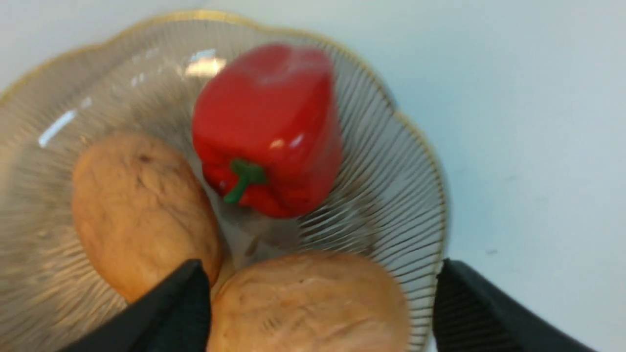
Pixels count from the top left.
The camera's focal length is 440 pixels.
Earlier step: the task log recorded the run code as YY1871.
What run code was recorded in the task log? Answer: The recorded run code was YY1871.
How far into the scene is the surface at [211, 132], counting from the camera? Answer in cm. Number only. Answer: 21.7
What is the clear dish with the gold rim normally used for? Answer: It is normally used for holding or serving food.
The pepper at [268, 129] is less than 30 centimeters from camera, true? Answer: Yes
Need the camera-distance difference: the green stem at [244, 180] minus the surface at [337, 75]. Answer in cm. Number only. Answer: -9.8
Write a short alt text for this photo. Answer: A red pepper and two brown, potato-like items sit in a clear ribbed bowl on a pale surface.
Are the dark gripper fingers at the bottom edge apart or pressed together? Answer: Apart
